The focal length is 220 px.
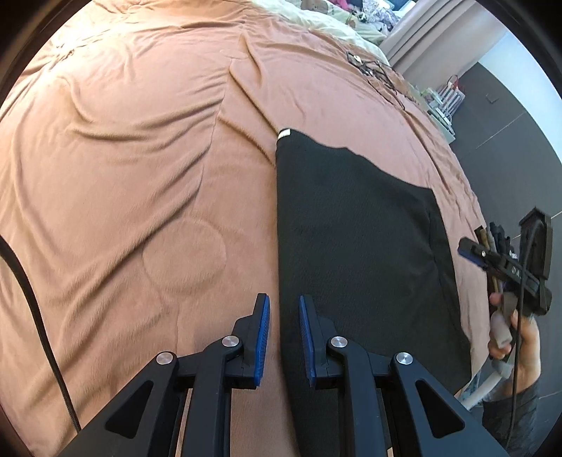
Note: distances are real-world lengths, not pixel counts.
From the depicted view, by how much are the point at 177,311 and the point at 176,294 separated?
0.035 ft

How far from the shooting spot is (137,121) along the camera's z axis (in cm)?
14.3

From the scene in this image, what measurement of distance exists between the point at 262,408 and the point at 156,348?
79 millimetres

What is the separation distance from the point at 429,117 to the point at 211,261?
1.008 m

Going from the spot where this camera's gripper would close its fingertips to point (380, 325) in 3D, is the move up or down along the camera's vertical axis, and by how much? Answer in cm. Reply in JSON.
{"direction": "down", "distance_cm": 3.4}

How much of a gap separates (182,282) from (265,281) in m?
0.056

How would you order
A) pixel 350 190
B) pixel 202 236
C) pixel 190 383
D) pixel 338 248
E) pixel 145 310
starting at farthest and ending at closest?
pixel 350 190 → pixel 338 248 → pixel 202 236 → pixel 145 310 → pixel 190 383

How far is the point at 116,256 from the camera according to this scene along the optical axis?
10.4cm

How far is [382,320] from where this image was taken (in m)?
0.160

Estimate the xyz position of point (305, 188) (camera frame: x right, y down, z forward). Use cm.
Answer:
(2.0, -4.5, 17.5)

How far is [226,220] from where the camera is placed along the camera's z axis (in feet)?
0.496

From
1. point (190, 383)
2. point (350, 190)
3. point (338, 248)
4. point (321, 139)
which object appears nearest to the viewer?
point (190, 383)

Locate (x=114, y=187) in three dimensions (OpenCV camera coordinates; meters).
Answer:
(-0.126, -0.041, 0.120)

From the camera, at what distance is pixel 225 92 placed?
20.8 cm

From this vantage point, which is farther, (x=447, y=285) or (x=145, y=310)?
(x=447, y=285)

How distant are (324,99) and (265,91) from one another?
11.3 cm

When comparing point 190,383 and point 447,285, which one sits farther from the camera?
point 447,285

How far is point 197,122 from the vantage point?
175 mm

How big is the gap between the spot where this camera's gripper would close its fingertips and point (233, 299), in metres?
0.031

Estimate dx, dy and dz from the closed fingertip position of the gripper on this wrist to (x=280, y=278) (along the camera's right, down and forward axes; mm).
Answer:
(-1, -10, 16)

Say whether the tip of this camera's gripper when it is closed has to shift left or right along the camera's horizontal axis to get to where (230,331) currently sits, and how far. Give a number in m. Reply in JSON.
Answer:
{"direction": "left", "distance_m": 0.033}

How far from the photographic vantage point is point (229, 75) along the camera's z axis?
0.744 ft

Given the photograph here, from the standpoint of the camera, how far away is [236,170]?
0.561 feet

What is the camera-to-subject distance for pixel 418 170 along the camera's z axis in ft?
1.078

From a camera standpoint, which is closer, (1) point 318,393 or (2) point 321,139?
(1) point 318,393

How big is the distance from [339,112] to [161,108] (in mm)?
260

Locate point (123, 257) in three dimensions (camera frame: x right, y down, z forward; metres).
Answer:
(-0.100, 0.009, 0.107)
